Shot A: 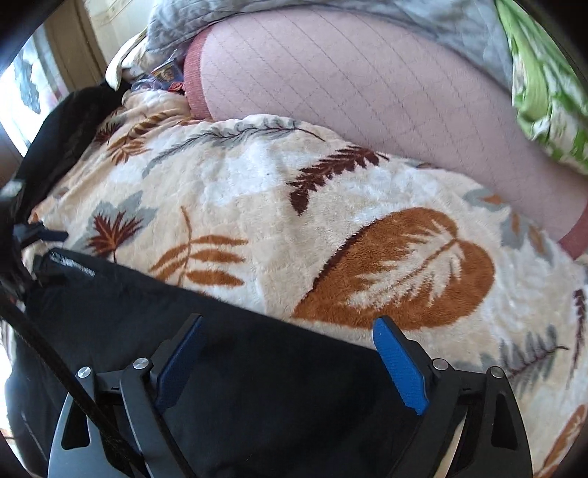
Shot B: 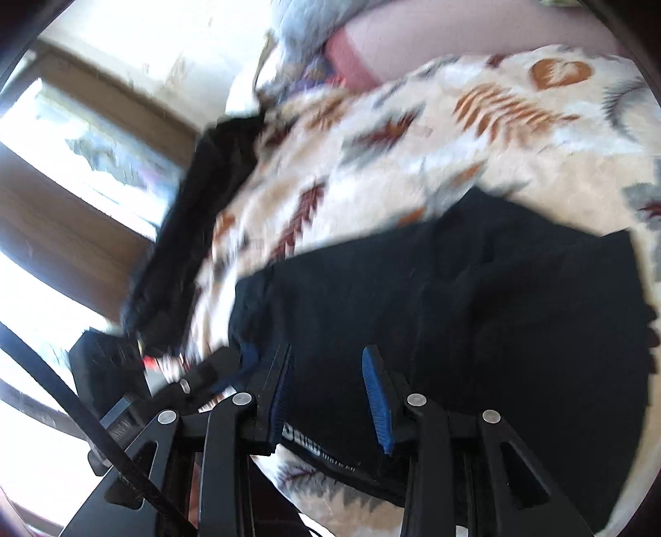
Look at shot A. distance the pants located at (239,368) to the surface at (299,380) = 36 mm
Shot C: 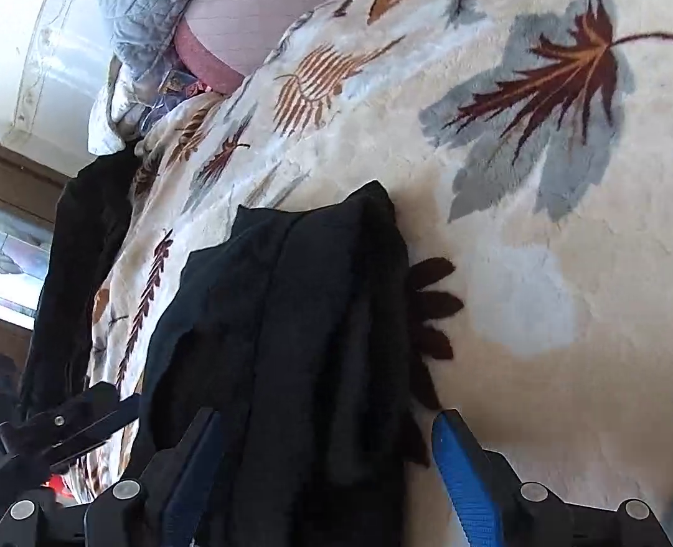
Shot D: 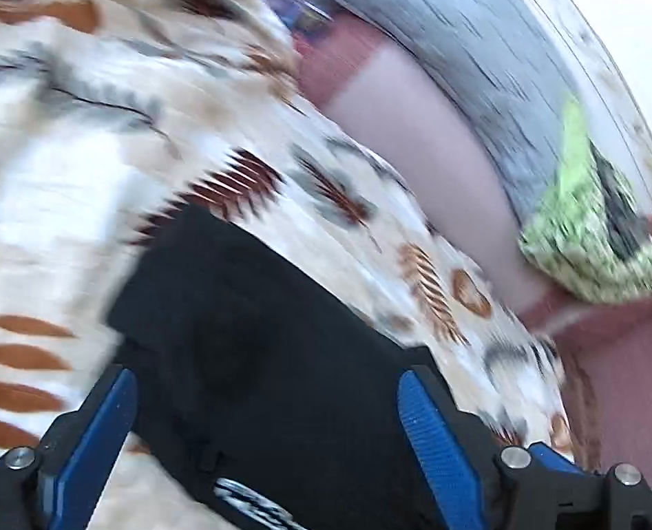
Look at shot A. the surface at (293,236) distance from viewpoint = 172 mm
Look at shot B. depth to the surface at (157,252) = 488 mm
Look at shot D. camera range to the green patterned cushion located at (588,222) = 690 mm
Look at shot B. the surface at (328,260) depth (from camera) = 231 mm
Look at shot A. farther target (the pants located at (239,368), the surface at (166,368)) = the pants located at (239,368)
